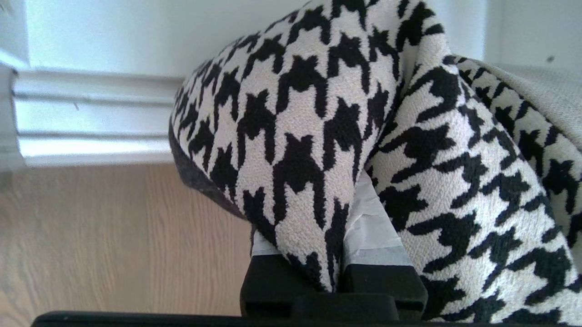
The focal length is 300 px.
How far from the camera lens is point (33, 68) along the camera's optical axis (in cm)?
32.1

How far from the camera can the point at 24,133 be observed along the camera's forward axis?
32.8 cm

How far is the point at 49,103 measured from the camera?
0.334 m

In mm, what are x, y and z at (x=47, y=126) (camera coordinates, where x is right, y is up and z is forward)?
(-277, 47, 334)

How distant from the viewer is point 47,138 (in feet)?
1.104

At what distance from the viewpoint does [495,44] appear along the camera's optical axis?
507mm

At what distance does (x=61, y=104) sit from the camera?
33.7 centimetres

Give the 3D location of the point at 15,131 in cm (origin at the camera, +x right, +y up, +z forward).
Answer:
(-30.2, 4.1, 32.2)

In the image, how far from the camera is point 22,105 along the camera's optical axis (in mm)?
322

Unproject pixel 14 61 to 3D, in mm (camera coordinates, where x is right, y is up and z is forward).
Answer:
(-291, 112, 310)

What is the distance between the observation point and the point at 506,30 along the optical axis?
1.635ft

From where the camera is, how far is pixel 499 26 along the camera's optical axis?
0.506 metres
